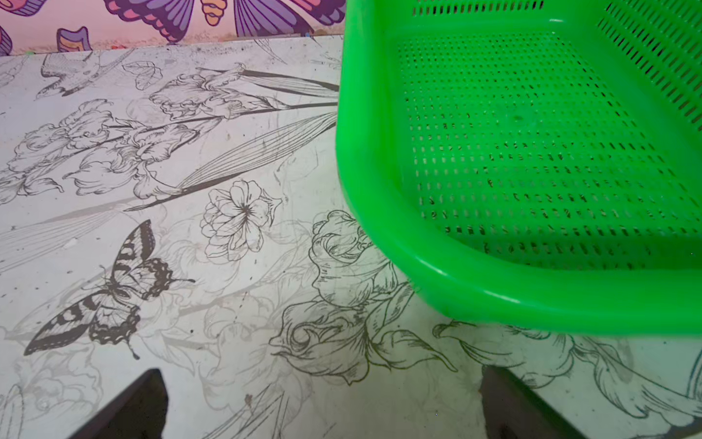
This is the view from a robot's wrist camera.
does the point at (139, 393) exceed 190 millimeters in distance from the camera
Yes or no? no
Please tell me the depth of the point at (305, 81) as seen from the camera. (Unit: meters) 0.321
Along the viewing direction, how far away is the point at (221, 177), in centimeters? 24.5
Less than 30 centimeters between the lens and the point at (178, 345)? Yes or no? yes
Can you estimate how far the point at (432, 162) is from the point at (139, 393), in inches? 8.3
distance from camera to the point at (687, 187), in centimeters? 22.8
